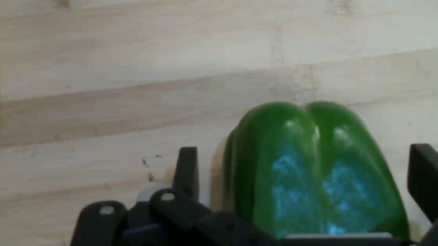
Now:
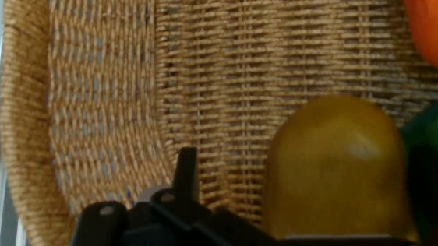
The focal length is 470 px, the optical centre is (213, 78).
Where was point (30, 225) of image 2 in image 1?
out of view
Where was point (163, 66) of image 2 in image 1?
out of view
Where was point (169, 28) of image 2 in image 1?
out of view
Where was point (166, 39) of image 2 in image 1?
out of view
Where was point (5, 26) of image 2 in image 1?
out of view
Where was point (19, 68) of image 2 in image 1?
out of view
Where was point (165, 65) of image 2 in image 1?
out of view
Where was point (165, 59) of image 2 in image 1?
out of view
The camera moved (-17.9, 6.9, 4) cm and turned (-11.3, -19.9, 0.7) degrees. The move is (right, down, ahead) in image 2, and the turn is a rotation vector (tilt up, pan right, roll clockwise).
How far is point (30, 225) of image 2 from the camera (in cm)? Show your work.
In image 1: out of view, so can't triangulate
Depth ≈ 19.7 cm
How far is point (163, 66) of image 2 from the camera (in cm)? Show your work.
In image 1: out of view, so can't triangulate
Depth ≈ 26.0 cm
